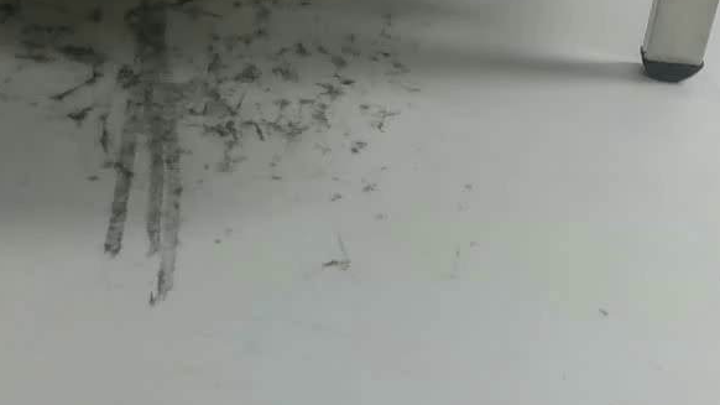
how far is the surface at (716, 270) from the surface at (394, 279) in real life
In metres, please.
That's roughly 0.096 m.

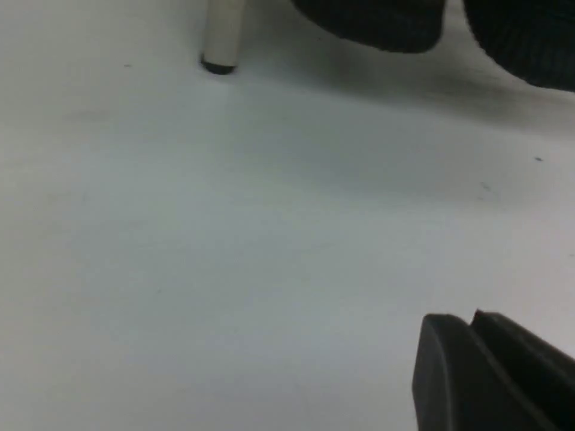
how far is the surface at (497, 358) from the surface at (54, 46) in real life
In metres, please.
That's roughly 0.309 m.

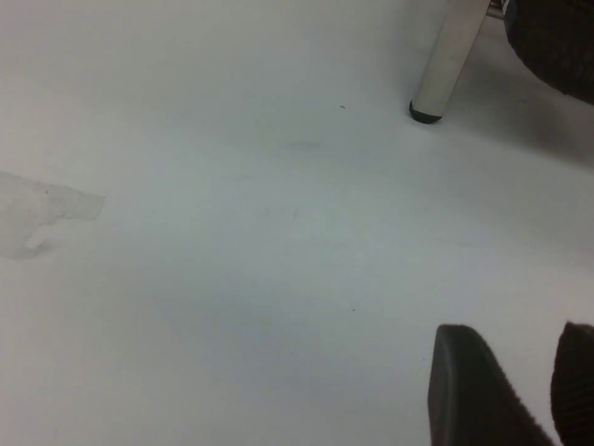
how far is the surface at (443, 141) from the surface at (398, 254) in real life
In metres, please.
That's roughly 0.114 m.

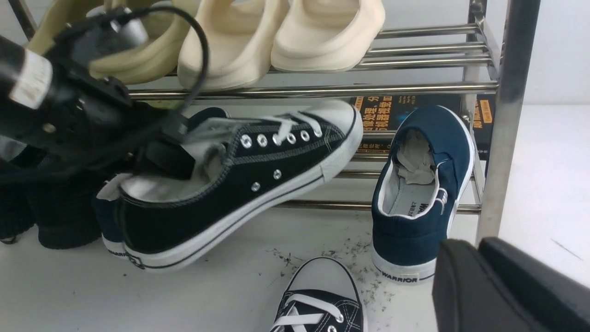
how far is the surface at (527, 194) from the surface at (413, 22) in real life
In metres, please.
That's roughly 0.367 m.

